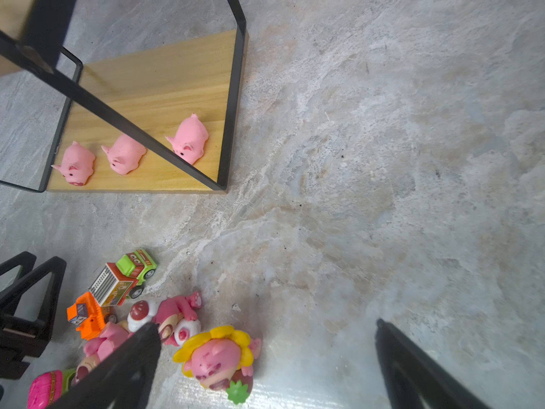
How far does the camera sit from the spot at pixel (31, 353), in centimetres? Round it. 22 centimeters
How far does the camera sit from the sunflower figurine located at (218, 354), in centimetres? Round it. 16 centimeters
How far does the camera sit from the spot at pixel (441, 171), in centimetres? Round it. 19 centimeters
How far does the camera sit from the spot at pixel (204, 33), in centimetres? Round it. 32 centimeters
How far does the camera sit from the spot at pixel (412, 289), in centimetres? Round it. 18 centimeters
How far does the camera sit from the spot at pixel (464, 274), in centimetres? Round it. 17 centimeters
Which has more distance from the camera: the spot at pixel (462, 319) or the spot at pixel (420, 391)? The spot at pixel (462, 319)
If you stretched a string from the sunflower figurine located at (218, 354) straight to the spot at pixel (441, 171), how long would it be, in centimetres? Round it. 22 centimeters
